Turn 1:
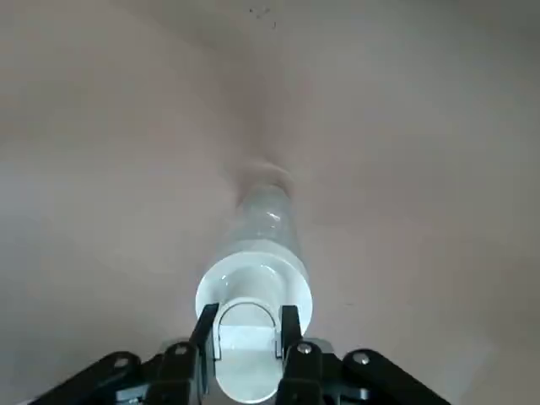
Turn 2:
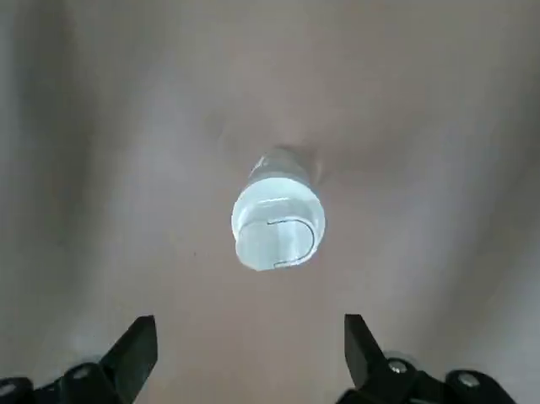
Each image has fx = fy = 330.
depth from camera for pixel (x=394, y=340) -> 48.4 cm
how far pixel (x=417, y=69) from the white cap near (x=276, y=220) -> 32.3 cm
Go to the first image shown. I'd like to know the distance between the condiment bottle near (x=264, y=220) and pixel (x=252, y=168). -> 13.5 cm
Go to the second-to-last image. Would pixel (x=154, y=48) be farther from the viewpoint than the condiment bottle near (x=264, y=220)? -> yes
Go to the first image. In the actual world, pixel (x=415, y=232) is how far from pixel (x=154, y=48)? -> 36.8 cm
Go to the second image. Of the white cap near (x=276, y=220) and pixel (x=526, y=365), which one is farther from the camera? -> pixel (x=526, y=365)
